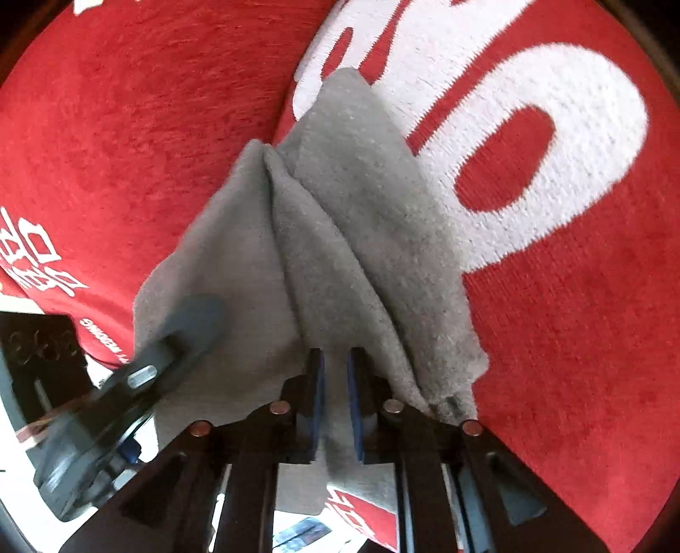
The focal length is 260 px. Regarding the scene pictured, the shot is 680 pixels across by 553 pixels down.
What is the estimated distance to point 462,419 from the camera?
0.086 m

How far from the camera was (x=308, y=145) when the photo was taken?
0.402 ft

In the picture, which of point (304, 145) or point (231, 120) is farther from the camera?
point (231, 120)

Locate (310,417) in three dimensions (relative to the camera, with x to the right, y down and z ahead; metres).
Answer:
(-0.007, 0.040, 0.075)

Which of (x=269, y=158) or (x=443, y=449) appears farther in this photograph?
(x=269, y=158)

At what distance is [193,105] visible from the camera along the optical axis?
14.2 cm

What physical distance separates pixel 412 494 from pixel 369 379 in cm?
5.1

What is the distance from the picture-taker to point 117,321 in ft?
1.337

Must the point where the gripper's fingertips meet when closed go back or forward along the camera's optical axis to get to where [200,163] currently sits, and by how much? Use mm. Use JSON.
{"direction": "forward", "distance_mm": 67}

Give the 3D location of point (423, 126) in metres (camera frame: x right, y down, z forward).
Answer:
(0.033, -0.061, 0.081)

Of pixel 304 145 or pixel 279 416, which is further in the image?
pixel 304 145

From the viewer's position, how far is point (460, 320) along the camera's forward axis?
8.2 cm

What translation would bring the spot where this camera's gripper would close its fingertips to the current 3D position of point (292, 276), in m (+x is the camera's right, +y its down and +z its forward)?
(-0.022, -0.043, 0.003)

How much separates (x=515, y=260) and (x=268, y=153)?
14.0 cm

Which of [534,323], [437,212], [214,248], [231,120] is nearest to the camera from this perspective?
[534,323]

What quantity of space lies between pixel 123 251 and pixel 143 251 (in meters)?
0.029

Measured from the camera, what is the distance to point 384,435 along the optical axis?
0.240 feet

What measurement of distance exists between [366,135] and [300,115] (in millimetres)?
98

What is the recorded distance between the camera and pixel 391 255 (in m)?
0.103

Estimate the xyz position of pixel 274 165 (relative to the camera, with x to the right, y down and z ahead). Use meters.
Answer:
(-0.034, -0.070, 0.135)

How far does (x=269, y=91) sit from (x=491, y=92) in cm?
19.0

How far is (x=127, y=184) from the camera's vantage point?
0.171m

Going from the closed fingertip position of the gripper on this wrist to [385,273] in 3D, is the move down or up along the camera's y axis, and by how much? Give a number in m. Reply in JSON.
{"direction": "up", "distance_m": 0.043}

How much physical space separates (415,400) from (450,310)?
37mm

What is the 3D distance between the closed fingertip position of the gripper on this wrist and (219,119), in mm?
204

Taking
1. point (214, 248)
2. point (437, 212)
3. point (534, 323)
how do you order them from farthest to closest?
1. point (214, 248)
2. point (437, 212)
3. point (534, 323)

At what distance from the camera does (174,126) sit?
0.149 meters
